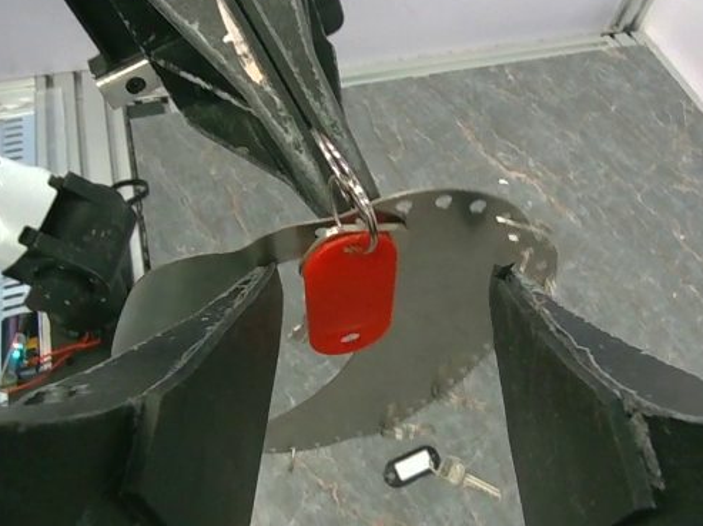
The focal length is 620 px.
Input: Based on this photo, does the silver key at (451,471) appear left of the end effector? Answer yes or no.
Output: No.
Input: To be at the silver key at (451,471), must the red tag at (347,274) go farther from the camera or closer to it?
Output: farther
